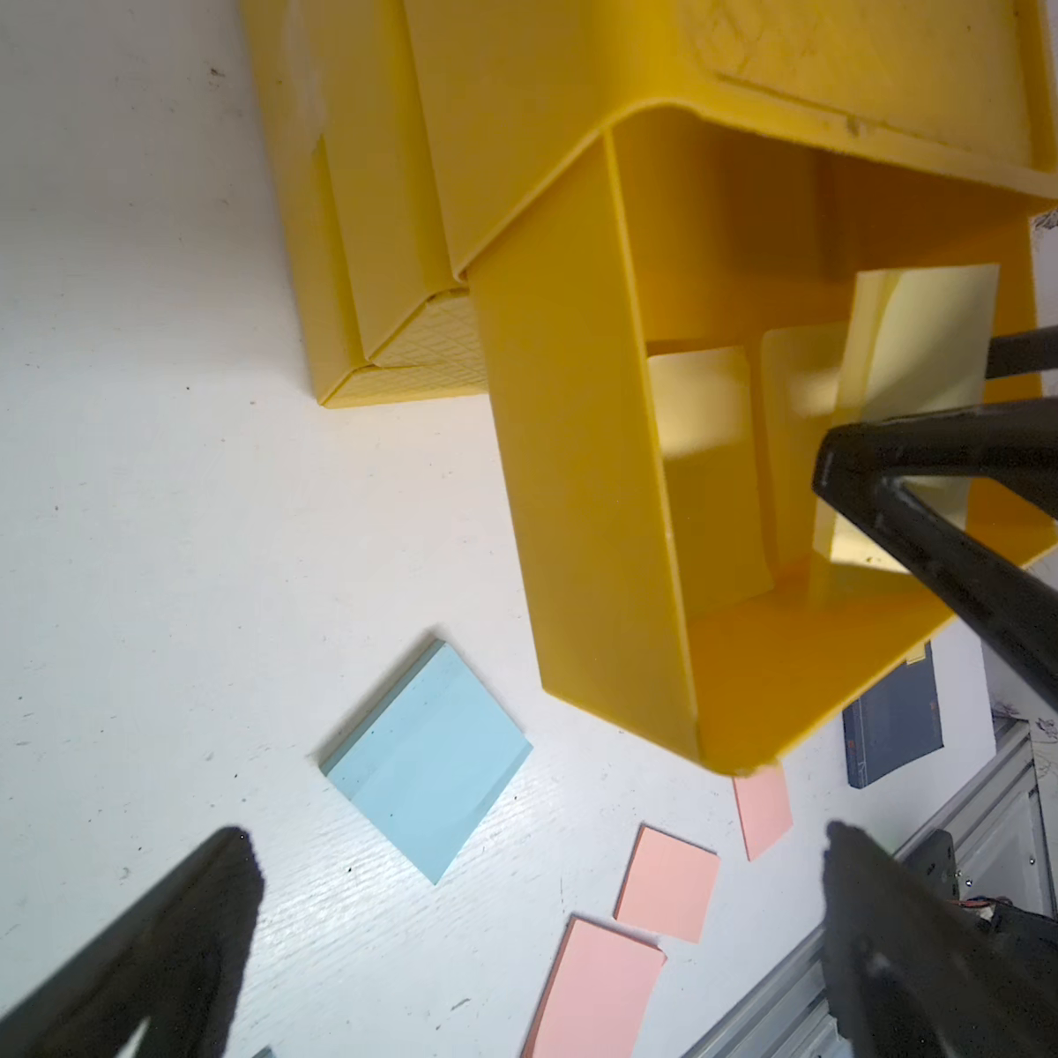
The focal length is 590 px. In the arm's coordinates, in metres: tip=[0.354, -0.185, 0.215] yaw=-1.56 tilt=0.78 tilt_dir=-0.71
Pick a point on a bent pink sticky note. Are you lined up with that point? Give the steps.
Bent pink sticky note: at (607, 967)
Where the gripper would land, going straight down: (303, 677)
Offset right in the image ≈ 0.175 m
Offset up in the image ≈ -0.173 m
Image right, in the arm's axes = (cos(yaw), sin(yaw)) = (cos(-1.56), sin(-1.56)) = (0.011, -1.000)
Image up, in the arm's axes = (-sin(yaw), cos(yaw)) = (1.000, 0.011)
Move = offset right × image right + offset up × image up = 0.175 × (0.011, -1.000) + (-0.173) × (1.000, 0.011) = (-0.171, -0.177) m
Target = tip + move = (0.354, -0.185) + (-0.171, -0.177) = (0.183, -0.362) m
Length of the move = √((-0.171)² + (-0.177)²) = 0.246 m
Lined up (within 0.02 m)? 0.246 ≥ 0.02, so no
